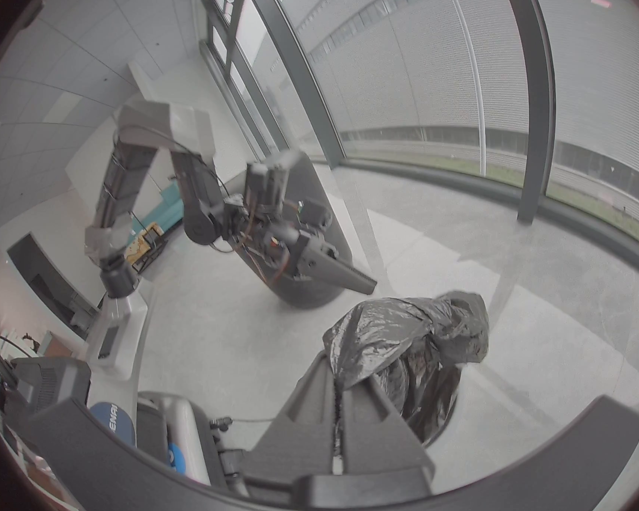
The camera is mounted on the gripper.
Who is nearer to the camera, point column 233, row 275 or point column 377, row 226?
point column 377, row 226
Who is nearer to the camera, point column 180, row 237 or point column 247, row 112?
point column 180, row 237
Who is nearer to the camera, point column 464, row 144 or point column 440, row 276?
point column 440, row 276
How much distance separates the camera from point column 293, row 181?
approx. 0.418 metres
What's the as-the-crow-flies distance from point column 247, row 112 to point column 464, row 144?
approx. 3.612 metres
